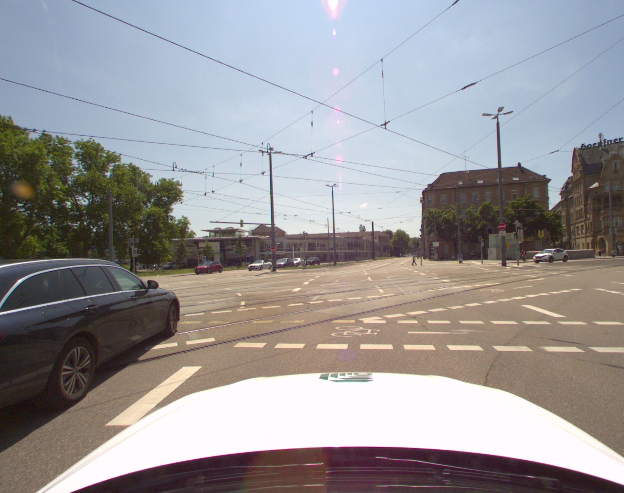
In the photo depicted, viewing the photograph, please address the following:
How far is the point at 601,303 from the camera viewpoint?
819cm

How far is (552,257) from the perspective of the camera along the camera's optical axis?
109ft

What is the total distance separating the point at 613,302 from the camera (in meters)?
8.25

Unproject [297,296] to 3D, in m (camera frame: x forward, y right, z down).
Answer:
(11.88, -0.50, 1.81)

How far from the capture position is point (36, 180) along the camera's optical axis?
41.0 m

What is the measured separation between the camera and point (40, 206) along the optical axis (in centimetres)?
4375

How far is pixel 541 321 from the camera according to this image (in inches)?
251

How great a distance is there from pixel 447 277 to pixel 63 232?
166ft

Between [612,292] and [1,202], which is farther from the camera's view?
[1,202]

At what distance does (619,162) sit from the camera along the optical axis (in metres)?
61.5

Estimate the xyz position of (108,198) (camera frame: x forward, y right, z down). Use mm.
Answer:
(48460, -28150, -6556)

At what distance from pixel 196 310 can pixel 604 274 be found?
66.5 ft

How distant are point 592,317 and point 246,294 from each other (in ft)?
36.4

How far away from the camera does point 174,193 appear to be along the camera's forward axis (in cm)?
6218

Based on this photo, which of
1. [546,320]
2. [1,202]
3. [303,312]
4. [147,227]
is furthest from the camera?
[147,227]

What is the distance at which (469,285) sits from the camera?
12910 mm

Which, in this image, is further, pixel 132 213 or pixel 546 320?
pixel 132 213

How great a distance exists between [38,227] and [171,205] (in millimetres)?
18877

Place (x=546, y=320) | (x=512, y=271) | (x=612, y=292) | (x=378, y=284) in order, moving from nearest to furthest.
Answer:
(x=546, y=320), (x=612, y=292), (x=378, y=284), (x=512, y=271)

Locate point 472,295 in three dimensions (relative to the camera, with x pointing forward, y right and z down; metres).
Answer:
(10.13, 5.22, 1.59)

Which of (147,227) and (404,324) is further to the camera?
(147,227)

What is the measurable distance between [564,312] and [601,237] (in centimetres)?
7794

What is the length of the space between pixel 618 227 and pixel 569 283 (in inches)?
2551
